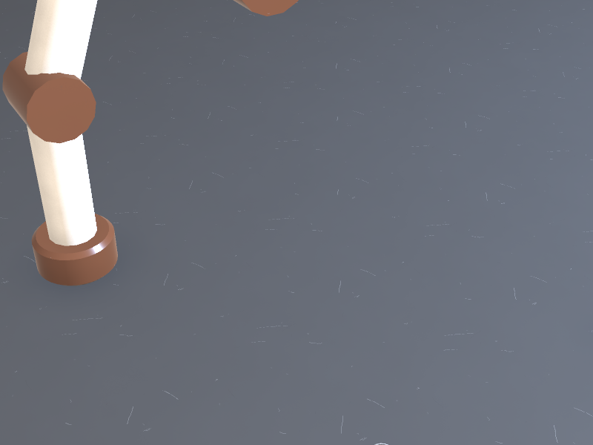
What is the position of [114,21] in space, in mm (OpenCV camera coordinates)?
(-266, -293, 1149)

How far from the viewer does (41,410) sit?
55.9 cm

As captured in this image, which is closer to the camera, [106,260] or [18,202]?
[106,260]

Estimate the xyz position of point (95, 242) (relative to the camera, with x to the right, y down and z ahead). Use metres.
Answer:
(-0.169, 0.017, 0.661)

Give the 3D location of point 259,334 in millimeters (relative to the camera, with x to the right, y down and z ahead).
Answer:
(-29, 89, 626)

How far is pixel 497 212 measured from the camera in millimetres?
773

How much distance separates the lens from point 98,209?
76.2 centimetres

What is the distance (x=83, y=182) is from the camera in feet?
2.083

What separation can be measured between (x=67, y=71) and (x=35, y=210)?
0.223 m

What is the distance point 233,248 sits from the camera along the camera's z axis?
71.6cm

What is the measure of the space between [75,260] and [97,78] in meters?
0.411

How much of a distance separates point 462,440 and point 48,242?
1.208 feet

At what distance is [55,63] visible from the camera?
0.569 metres

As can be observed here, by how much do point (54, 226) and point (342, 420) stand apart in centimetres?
28.4

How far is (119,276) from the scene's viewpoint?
68.1 centimetres

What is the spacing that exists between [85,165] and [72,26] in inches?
4.71

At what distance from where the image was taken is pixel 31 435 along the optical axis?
1.774 feet

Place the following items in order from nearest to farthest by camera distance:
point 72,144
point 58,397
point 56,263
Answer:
1. point 58,397
2. point 72,144
3. point 56,263

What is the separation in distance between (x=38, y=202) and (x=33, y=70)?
22.4 centimetres

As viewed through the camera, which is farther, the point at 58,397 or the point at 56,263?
the point at 56,263

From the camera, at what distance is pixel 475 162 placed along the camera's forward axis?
33.43 inches

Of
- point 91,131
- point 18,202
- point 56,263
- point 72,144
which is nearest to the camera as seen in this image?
point 72,144

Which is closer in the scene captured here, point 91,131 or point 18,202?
point 18,202
